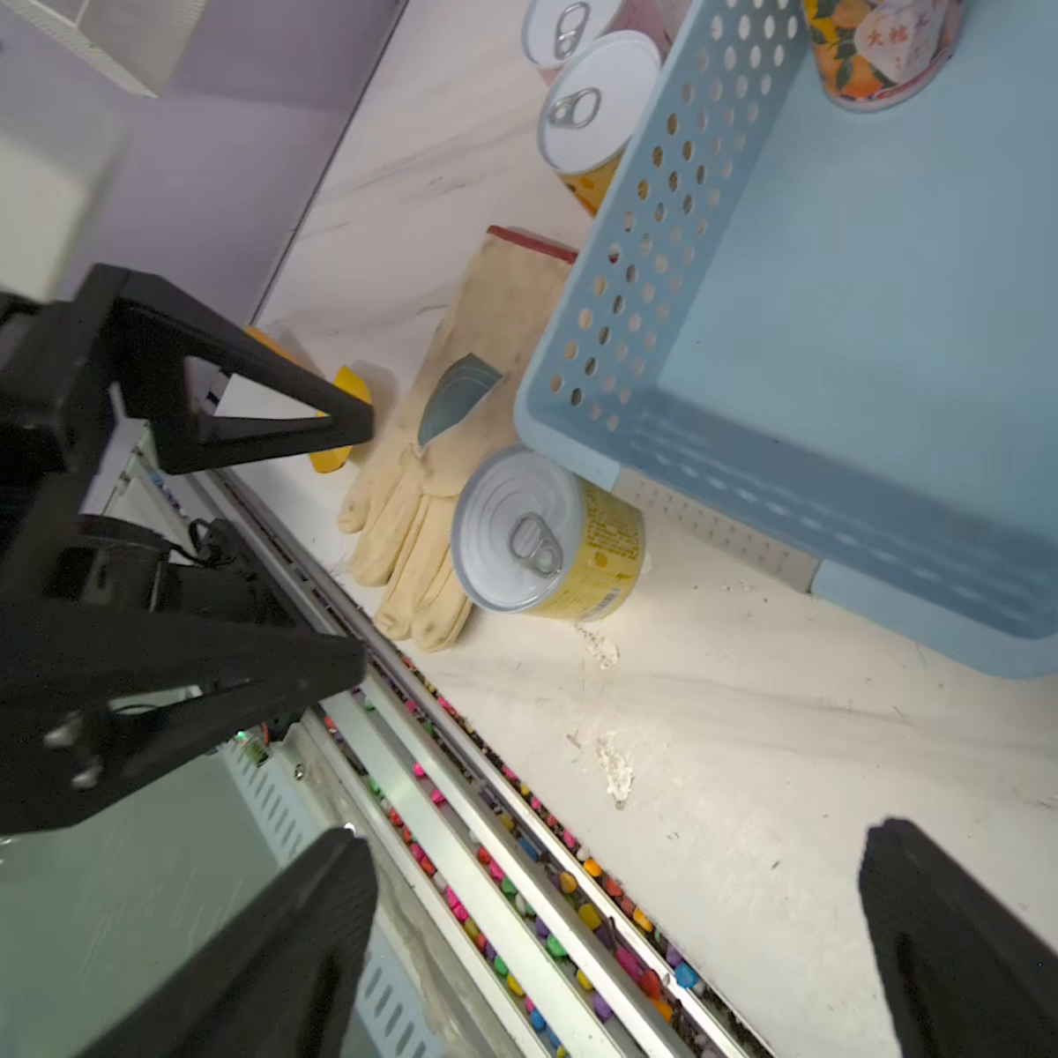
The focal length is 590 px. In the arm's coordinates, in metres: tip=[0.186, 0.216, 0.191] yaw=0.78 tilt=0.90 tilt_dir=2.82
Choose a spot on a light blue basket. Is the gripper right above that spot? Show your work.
Light blue basket: pixel (894, 339)
Going straight down, the gripper lands at: (829, 773)
Error right in the image ~ 0.046 m
Error up in the image ~ 0.170 m
Image right, in the arm's axes = (cos(yaw), sin(yaw)) = (cos(0.78), sin(0.78)) = (0.711, 0.703)
Image up, in the arm's axes = (-sin(yaw), cos(yaw)) = (-0.703, 0.711)
Move = error right * image right + error up * image up = 0.046 * (0.711, 0.703) + 0.170 * (-0.703, 0.711) = (-0.087, 0.153) m
Goal = tip + move = (0.186, 0.216) + (-0.087, 0.153) = (0.099, 0.369) m
Distance to move = sqrt((-0.087)**2 + 0.153**2) = 0.176 m
Lined up (within 0.02 m)? 0.176 >= 0.02, so no
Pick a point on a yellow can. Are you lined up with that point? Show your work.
Yellow can: pixel (547, 541)
Going straight down, the gripper lands at: (829, 773)
Error right in the image ~ -0.100 m
Error up in the image ~ 0.089 m
Image right, in the arm's axes = (cos(yaw), sin(yaw)) = (cos(0.78), sin(0.78)) = (0.711, 0.703)
Image up, in the arm's axes = (-sin(yaw), cos(yaw)) = (-0.703, 0.711)
Move = error right * image right + error up * image up = -0.100 * (0.711, 0.703) + 0.089 * (-0.703, 0.711) = (-0.134, -0.007) m
Goal = tip + move = (0.186, 0.216) + (-0.134, -0.007) = (0.052, 0.209) m
Distance to move = sqrt((-0.134)**2 + (-0.007)**2) = 0.134 m
Lined up (within 0.02 m)? 0.134 >= 0.02, so no
